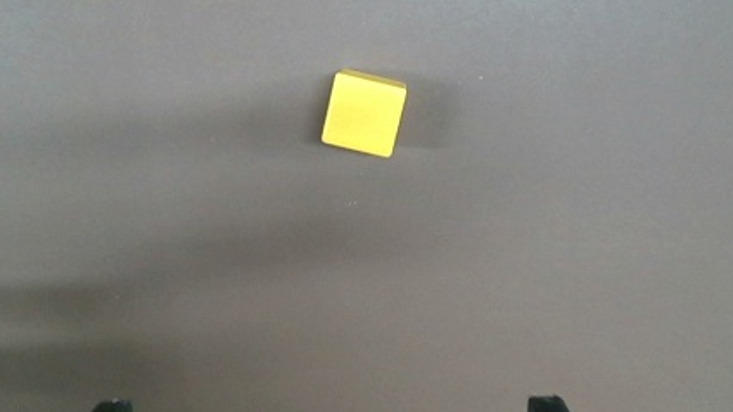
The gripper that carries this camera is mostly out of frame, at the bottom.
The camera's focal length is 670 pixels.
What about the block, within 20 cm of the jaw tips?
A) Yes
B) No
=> B
